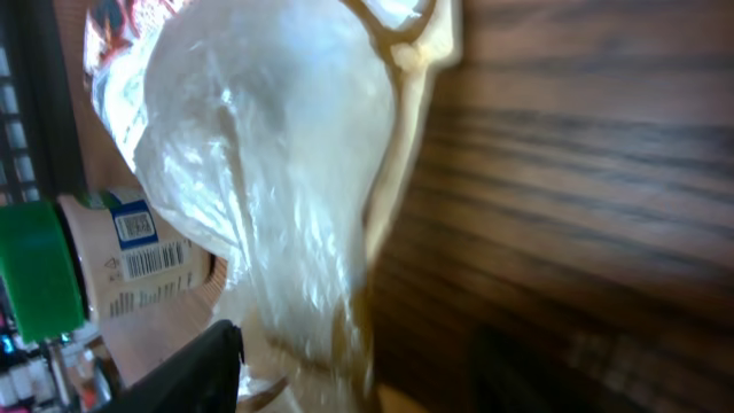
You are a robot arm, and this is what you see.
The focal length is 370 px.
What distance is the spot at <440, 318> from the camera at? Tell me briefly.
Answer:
The depth at the spot at <440, 318> is 10.4 cm.
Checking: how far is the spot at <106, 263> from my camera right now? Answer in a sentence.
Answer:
The range from the camera to the spot at <106, 263> is 16.7 cm.
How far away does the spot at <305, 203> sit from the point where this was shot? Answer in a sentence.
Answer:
Relative to the camera, the spot at <305, 203> sits at a depth of 10.1 cm.
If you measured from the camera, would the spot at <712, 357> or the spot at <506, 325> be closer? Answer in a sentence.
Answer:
Looking at the spot at <712, 357> and the spot at <506, 325>, what sits nearer the lens is the spot at <712, 357>.
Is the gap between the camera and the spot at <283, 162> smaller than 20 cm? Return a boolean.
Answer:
true
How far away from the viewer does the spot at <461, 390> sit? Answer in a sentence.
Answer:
In this image, the depth of the spot at <461, 390> is roughly 10.4 cm.
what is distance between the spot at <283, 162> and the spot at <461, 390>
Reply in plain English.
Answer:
Straight-line distance, the spot at <283, 162> to the spot at <461, 390>: 8.0 cm.
